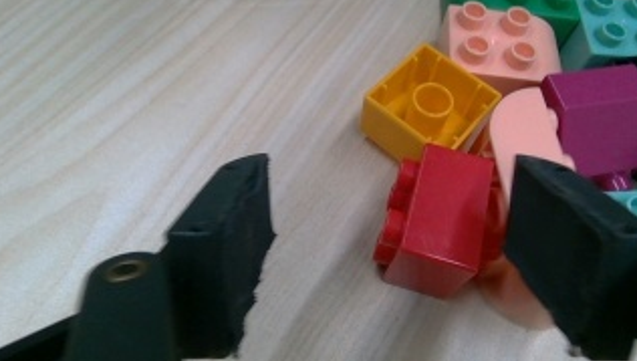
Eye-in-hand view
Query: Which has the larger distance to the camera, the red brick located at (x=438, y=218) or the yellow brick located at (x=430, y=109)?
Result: yellow brick
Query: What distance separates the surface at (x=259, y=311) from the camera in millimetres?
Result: 128
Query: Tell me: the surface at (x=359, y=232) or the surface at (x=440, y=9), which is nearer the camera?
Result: surface at (x=359, y=232)
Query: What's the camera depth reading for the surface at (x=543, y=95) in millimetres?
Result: 131
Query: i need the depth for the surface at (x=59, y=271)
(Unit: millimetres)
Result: 133
